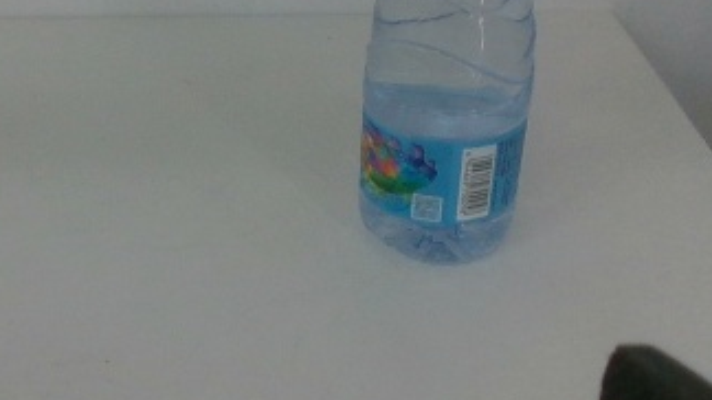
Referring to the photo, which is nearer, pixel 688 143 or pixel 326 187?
pixel 326 187

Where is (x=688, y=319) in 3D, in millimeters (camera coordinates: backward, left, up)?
(-396, -123, -45)

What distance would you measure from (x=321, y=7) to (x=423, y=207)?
0.880 ft

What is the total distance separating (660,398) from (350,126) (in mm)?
414

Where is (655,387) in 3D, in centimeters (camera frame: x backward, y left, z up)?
(-10.8, -3.0, -1.9)

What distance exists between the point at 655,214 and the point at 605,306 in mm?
76

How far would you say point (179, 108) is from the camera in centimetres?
52.1

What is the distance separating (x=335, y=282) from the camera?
40.1 cm

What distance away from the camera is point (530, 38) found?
37.9 cm

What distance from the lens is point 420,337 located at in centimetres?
37.7

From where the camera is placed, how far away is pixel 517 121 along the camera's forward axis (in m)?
0.384

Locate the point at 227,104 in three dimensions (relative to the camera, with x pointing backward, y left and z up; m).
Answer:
(-0.528, 0.069, 0.051)

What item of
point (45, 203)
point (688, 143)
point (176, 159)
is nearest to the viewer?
point (45, 203)

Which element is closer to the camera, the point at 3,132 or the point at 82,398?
the point at 82,398

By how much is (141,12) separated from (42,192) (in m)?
0.204

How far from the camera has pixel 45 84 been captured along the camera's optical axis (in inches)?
21.19

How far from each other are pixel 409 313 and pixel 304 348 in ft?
0.149

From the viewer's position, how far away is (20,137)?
487 millimetres

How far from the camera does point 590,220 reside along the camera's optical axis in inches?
17.76

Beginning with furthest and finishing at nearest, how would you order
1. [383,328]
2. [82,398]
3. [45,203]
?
[45,203] → [383,328] → [82,398]

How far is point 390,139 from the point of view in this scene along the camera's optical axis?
383 millimetres

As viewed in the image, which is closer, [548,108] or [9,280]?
[9,280]

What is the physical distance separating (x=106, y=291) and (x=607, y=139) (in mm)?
265
